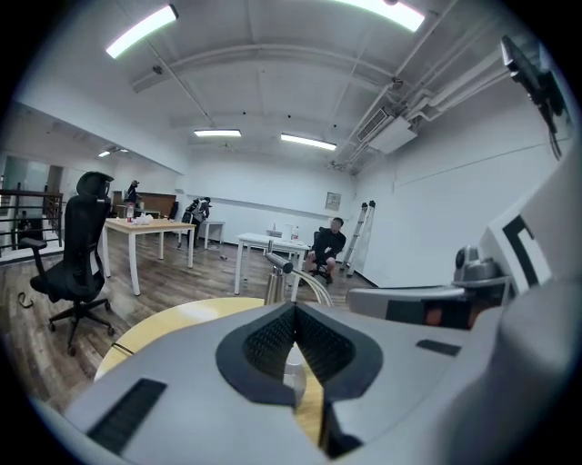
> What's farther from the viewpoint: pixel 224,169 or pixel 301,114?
pixel 224,169
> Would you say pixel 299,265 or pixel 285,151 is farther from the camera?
pixel 285,151
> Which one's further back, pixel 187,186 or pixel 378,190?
pixel 187,186
